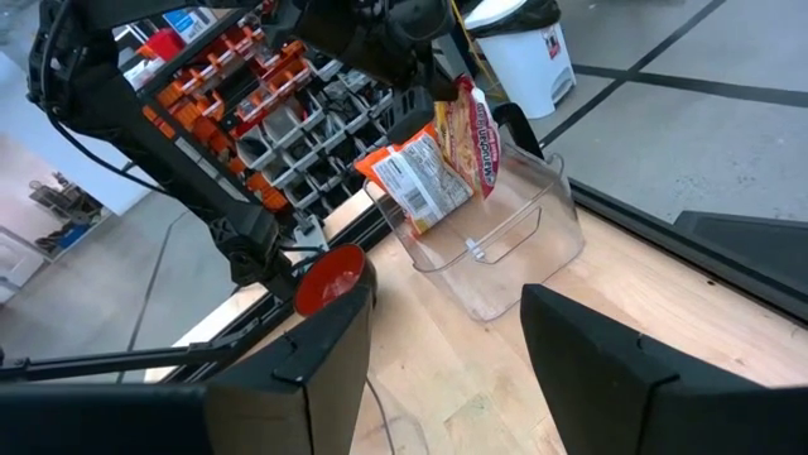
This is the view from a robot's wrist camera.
### camera to the snack bag at pixel <467, 128> distance pls
(Unit: m) Leave out the unit.
0.453

### Need the snack bag at pixel <467, 128>'s length. (Unit: m) Leave out the unit.
0.113

